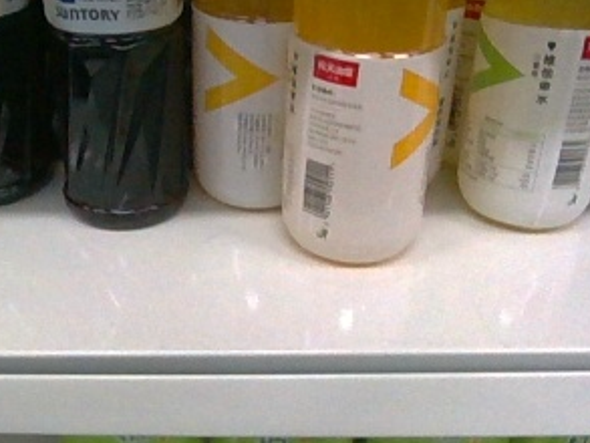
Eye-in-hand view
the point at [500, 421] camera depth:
33.2 centimetres.
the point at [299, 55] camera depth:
33.3 centimetres.
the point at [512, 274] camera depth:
37.4 centimetres.
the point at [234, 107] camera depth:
37.7 centimetres.
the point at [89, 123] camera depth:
36.2 centimetres.
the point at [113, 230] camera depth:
38.7 centimetres.
